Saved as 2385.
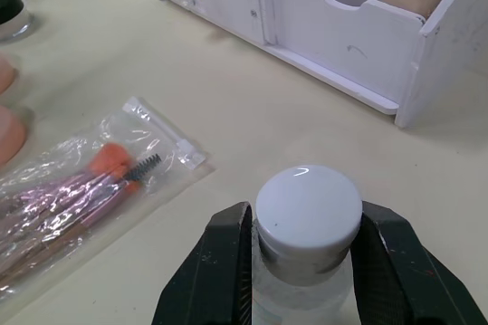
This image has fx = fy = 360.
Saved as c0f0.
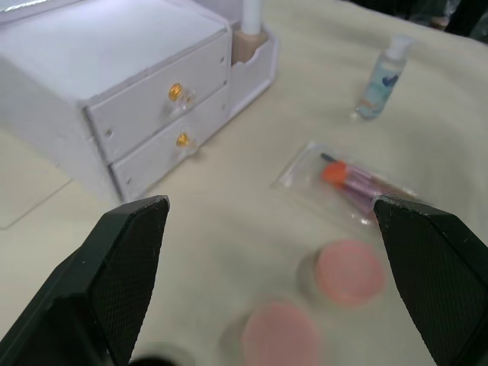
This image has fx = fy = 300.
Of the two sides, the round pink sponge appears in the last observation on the right.
